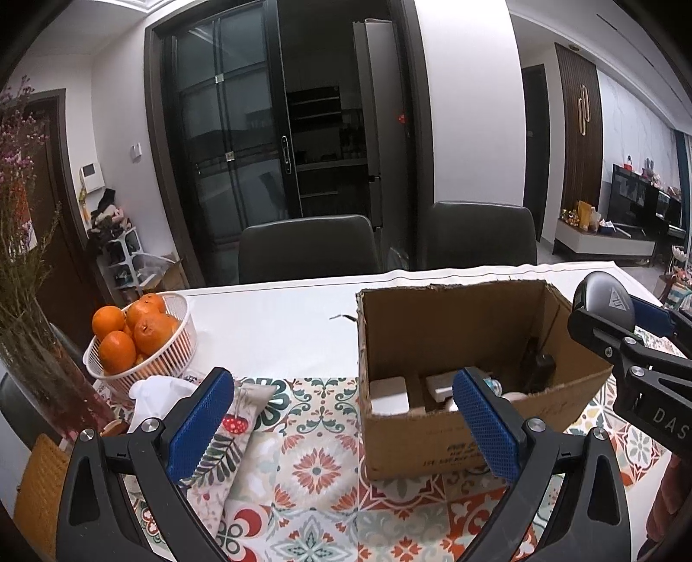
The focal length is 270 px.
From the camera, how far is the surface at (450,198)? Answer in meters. 1.28
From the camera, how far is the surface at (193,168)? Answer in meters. 1.29
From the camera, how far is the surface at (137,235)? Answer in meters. 1.36
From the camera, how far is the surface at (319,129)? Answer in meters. 1.83
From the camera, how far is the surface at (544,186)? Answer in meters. 2.14
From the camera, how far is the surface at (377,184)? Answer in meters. 1.49
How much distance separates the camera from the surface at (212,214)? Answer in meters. 1.46
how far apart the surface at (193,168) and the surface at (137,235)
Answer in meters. 0.61
